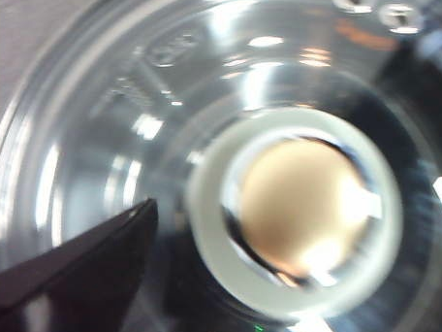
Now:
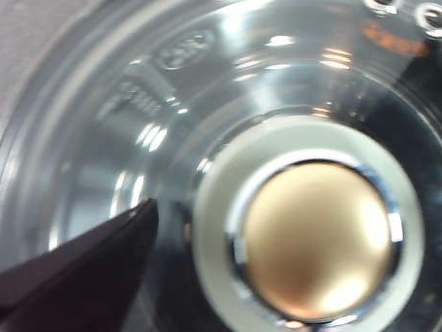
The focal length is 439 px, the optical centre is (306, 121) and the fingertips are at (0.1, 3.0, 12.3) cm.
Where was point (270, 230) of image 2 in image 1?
[264, 198]
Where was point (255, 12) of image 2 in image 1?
[239, 13]
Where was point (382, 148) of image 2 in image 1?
[362, 134]
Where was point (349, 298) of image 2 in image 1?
[330, 259]
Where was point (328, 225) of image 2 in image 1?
[313, 193]
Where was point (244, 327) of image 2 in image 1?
[241, 292]
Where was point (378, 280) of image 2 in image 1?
[355, 241]
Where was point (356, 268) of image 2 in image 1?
[337, 229]
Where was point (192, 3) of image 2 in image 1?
[180, 5]
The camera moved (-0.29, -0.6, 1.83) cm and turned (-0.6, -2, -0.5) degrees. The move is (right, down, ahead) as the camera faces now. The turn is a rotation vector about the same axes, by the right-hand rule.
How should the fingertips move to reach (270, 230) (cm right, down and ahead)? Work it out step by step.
Match in image 1: (264, 198)
Lens distortion: small
Corrected for the turn = (264, 198) rotated by (0.6, 2, 0.5) degrees = (279, 193)
Disparity in y = 193 - 230 = -37 px
Pixels from centre = 193 - 121 = 72 px
Depth = (focal length * move down - pixels from centre * move ahead) / disparity = (439 * (-0.6) - 72 * 1.83) / (-37) = (-263.4 - 131.76) / (-37) = -395.16 / (-37) = 10.7 cm
Right of the camera = (x - centre x) * depth / focal length = (270 - 306) * 10.7 / 439 = -0.9 cm
Down from the camera = (y - centre y) * depth / focal length = (230 - 121) * 10.7 / 439 = 2.7 cm
Offset = (right, down, depth) - fingertips = (-0.9, 2.7, 10.7) - (0.1, 3.0, 12.3) = (-1.0, -0.3, -1.6) cm
Between the fingers? yes
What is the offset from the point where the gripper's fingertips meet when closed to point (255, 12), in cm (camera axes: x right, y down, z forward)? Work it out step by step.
Match in image 1: (239, 13)
Lens distortion: small
Corrected for the turn = (239, 13) rotated by (0.6, 2, 0.5) degrees = (255, 8)
Disparity in y = 8 - 12 = -4 px, too small to triangulate
Depth: about 20.2 cm
Right of the camera = (x - centre x) * depth / focal length = (255 - 306) * 20.2 / 439 = -2.3 cm
Down from the camera = (y - centre y) * depth / focal length = (12 - 121) * 20.2 / 439 = -5.0 cm
Offset = (right, down, depth) - fingertips = (-2.3, -5.0, 20.2) - (0.1, 3.0, 12.3) = (-2.4, -8.0, 7.9) cm
Between the fingers? no
